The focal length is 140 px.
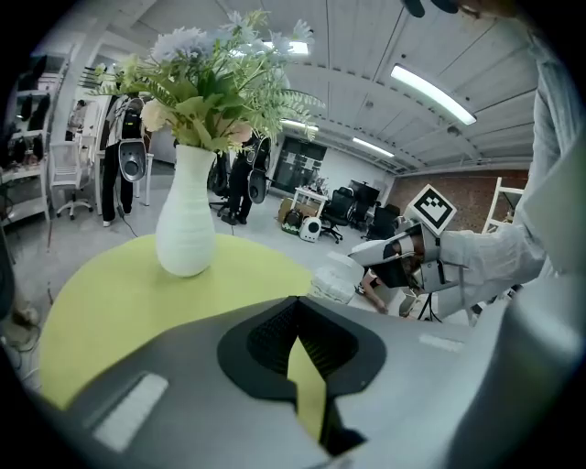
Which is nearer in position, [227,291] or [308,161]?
[227,291]

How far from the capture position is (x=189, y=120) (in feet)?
0.340

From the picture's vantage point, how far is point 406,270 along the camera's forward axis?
0.199 metres

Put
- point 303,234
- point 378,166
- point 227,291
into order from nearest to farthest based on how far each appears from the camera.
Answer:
point 227,291
point 303,234
point 378,166

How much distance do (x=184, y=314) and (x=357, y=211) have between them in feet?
16.949

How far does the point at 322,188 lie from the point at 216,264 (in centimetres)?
377.2

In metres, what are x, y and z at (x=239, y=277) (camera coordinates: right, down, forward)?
(-0.106, 0.084, 0.246)

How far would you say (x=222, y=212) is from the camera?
2089 millimetres

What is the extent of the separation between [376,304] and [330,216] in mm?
1792

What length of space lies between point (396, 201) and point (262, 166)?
4.510 meters

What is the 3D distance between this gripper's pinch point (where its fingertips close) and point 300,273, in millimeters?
232

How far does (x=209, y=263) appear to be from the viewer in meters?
0.220

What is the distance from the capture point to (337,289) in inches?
7.68

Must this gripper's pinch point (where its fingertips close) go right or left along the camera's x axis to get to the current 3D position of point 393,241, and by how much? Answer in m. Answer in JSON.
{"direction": "right", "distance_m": 0.143}

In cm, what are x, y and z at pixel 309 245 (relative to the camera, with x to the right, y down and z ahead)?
(23.0, 19.7, 218.3)

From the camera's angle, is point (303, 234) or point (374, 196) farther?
point (374, 196)

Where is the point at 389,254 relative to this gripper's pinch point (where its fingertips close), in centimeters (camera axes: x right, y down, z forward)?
(13.6, -2.0, 7.8)

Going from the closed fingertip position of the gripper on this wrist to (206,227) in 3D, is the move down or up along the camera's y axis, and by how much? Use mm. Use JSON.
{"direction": "up", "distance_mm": 61}

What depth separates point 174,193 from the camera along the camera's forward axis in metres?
0.152

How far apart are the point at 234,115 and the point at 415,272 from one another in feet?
1.078

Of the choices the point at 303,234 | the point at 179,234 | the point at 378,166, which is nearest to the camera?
the point at 179,234

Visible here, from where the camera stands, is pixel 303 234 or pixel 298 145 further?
pixel 298 145

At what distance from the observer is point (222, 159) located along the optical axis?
174.6cm

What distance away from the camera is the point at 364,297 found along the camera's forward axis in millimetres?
1340

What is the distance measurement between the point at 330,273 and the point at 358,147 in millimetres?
4742

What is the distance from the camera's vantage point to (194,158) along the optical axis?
0.144m

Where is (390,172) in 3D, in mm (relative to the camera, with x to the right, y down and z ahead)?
(3205, -2026, 3941)
